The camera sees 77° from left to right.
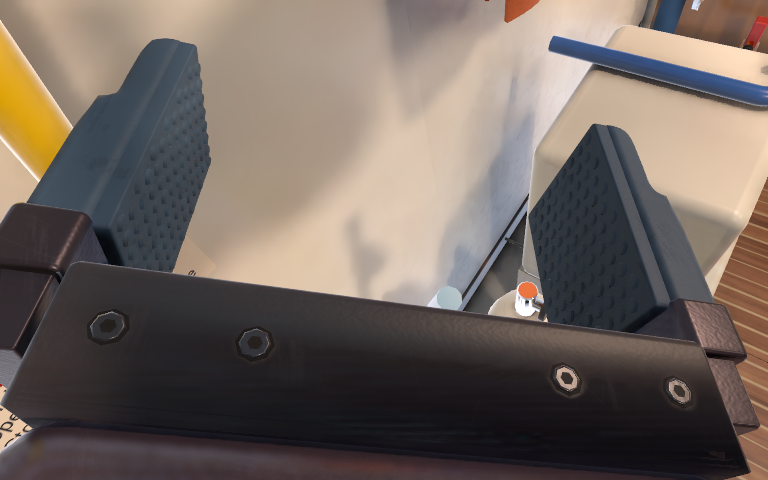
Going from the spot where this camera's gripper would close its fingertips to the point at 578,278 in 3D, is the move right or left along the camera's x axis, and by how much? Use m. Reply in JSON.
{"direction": "right", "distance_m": 0.045}

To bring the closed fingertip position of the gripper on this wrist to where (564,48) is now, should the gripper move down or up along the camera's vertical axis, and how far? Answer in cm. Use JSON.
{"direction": "up", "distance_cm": 25.5}

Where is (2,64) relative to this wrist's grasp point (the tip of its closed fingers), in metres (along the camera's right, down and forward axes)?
(-0.127, -0.032, 0.031)

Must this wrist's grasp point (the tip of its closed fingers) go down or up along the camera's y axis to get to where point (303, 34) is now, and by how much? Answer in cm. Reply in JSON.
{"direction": "up", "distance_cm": 13.8}

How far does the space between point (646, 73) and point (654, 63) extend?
0.015m

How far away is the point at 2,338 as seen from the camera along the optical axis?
2.49 inches

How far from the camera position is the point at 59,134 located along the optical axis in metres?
0.191

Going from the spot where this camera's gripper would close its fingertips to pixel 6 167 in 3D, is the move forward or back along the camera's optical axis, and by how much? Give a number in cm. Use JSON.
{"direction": "forward", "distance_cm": 12.6}

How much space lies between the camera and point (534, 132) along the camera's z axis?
40.46 inches

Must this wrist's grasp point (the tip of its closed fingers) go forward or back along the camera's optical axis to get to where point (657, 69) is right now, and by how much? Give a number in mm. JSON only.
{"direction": "forward", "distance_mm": 521}

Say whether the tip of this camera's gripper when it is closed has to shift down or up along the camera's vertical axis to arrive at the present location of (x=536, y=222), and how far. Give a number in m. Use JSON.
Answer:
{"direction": "down", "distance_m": 0.020}

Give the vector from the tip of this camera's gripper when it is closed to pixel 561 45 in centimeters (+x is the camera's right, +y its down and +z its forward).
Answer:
(25.8, -25.9, 58.1)

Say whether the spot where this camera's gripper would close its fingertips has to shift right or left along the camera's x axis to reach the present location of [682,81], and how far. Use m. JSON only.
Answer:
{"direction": "right", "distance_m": 0.392}

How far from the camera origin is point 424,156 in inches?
25.61

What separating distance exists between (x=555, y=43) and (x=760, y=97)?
0.267 meters

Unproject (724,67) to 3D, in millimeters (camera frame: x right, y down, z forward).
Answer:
(461, -233, 656)

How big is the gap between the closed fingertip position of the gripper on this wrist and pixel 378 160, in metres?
0.434

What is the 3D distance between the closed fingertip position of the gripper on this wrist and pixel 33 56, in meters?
0.223

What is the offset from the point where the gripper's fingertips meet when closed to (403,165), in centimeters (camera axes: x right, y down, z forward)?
(2.3, -6.9, 48.4)
